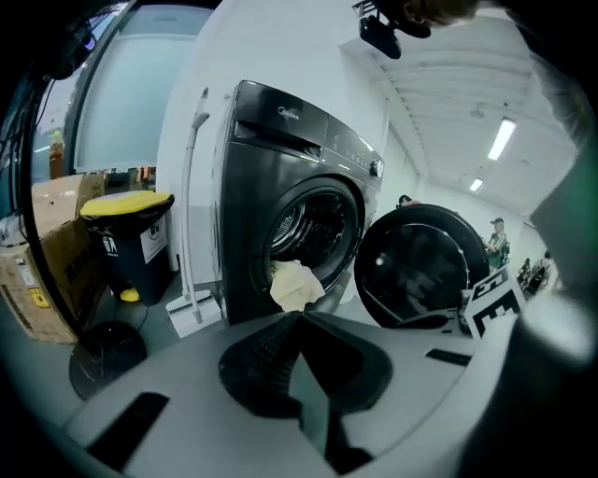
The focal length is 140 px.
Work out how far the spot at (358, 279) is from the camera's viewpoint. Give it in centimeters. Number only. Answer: 55.5
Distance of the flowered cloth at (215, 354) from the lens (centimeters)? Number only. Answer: not in frame
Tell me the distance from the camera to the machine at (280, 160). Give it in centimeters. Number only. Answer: 25.7
